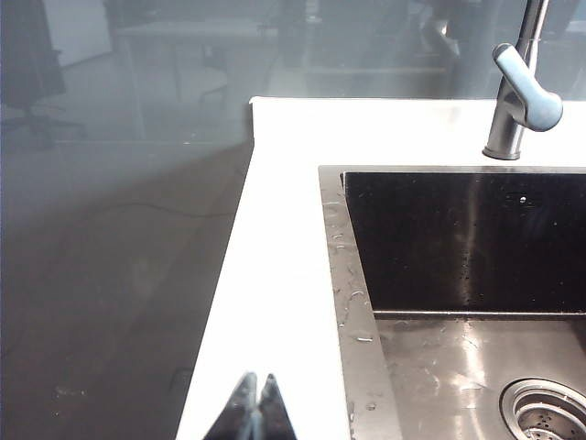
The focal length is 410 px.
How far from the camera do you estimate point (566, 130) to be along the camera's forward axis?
1.995 ft

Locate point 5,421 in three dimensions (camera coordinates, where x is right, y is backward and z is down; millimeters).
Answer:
(-637, -891, 432)

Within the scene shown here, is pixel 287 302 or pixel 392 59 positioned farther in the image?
pixel 392 59

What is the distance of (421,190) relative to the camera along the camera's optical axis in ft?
1.63

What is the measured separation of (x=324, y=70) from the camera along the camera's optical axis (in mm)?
586

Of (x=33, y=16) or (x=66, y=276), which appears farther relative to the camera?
(x=66, y=276)

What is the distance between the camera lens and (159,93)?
0.59m

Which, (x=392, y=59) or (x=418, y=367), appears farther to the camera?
(x=392, y=59)

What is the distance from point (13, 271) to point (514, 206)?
2.601ft

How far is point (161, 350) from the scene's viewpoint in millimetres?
805

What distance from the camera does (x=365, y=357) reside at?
0.22 m

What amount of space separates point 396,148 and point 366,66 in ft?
0.40

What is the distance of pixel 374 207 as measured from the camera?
506 millimetres

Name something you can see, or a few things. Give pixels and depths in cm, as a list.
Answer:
- round metal drain (547, 407): 44.4 cm

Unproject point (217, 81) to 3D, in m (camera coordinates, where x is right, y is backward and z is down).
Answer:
(-0.118, -0.588, -0.197)

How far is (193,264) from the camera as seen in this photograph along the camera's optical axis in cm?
71.7

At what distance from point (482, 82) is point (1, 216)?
2.531 feet

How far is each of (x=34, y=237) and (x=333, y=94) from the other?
1.772 ft
